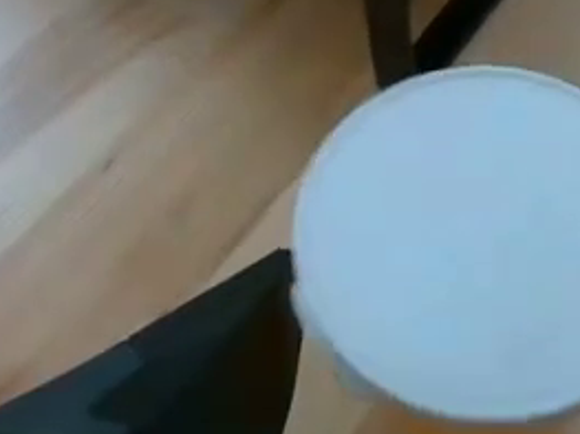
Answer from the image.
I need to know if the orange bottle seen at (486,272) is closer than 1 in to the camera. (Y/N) N.
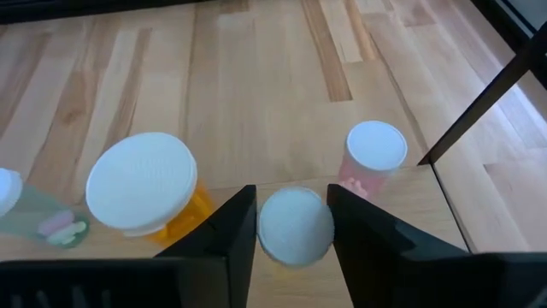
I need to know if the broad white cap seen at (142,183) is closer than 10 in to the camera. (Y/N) Y.
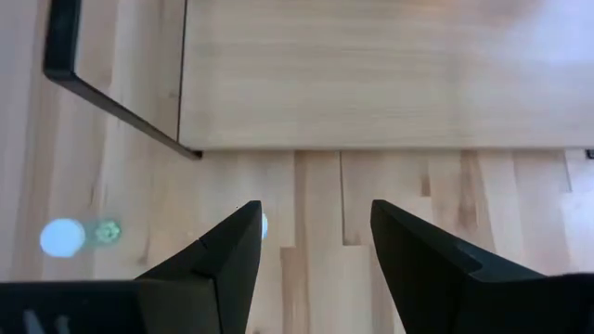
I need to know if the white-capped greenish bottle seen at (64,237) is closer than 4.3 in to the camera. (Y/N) N.
